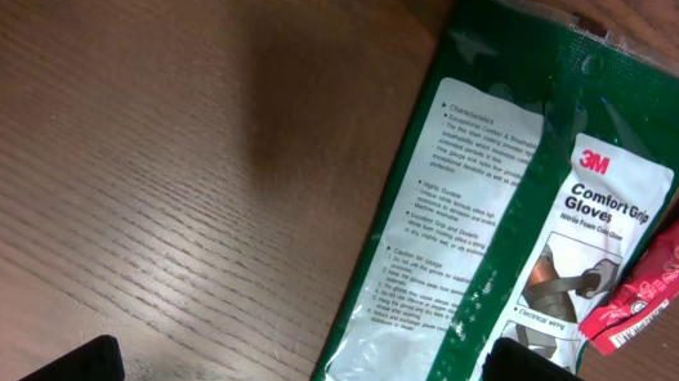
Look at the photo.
lateral offset of the red crinkled plastic snack packet from the gripper fingers, in mm? Use a full sentence.
Answer:
Relative to the jaws, the side-to-side position of the red crinkled plastic snack packet is 182 mm right.
Does the TCP fall short of the red crinkled plastic snack packet after 190 mm along its heading?
Answer:
no
